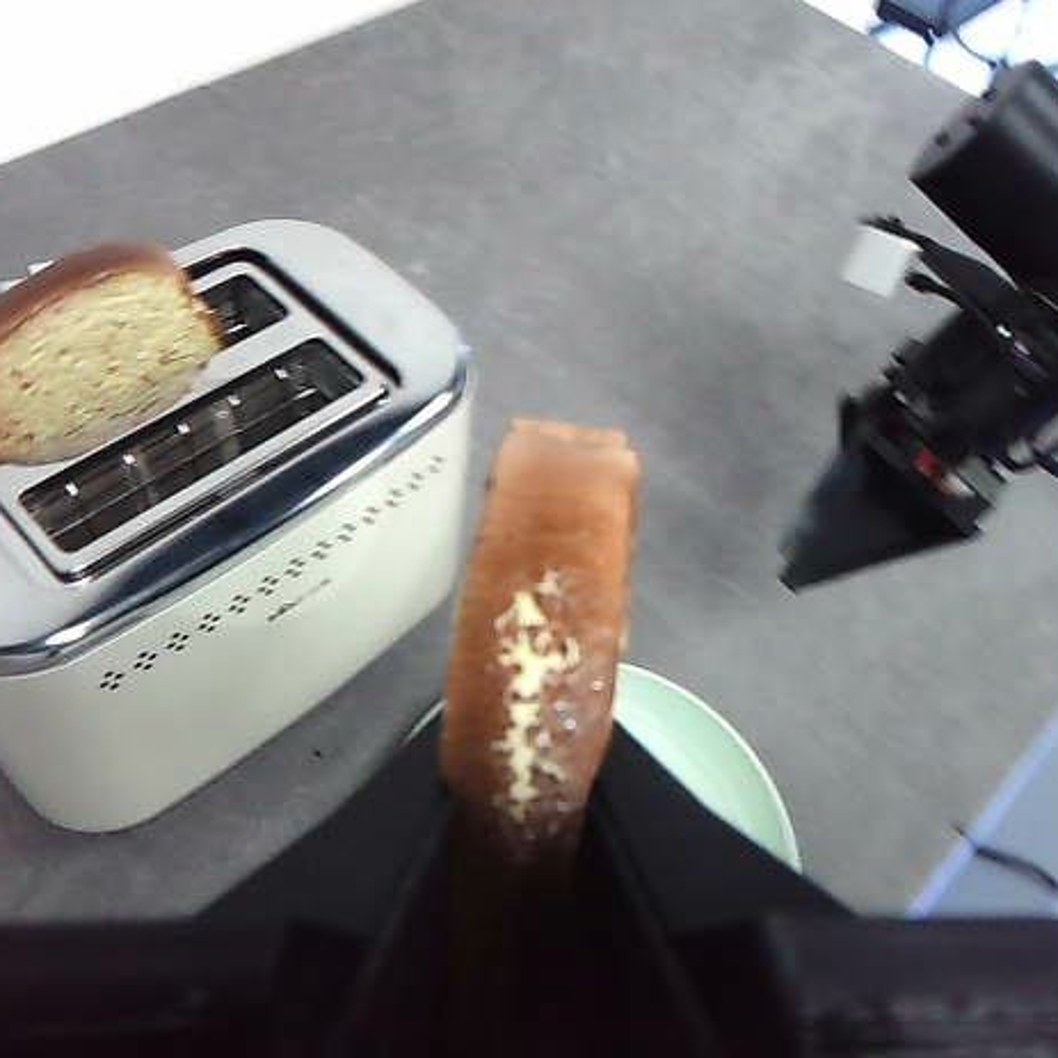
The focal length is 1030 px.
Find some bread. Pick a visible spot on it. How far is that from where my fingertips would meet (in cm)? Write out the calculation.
Where the fingertips would meet: at (519, 720), depth ≈ 13.3 cm
Bread: at (99, 339), depth ≈ 39.9 cm
Ahead = object depth − fingertip depth = 39.9 − 13.3 = 26.6 cm
Right of the fingertips ≈ -16.1 cm
Down from the fingertips ≈ -9.3 cm
Total distance = √(ahead² + right² + down²) = √(26.6² + (-16.1)² + (-9.3)²) = 32.5 cm
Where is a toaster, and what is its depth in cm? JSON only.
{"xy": [129, 611], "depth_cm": 37.3}
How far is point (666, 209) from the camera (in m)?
0.824
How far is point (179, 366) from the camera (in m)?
0.434
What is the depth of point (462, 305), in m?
0.739
